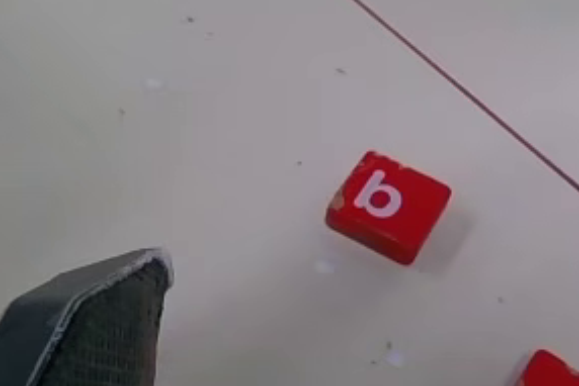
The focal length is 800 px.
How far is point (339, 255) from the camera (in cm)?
24.4
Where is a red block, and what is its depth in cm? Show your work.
Position in the image: (387, 205)
Endpoints: (345, 184), (433, 230)
Apparent size = √((433 − 345)² + (230 − 184)²) = 99 px
Real size ≈ 3.0 cm
Depth = focal length × real size ÷ apparent size = 800 × 3.0 ÷ 99 = 24.2 cm
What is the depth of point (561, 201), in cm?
28.0
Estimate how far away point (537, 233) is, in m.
0.27
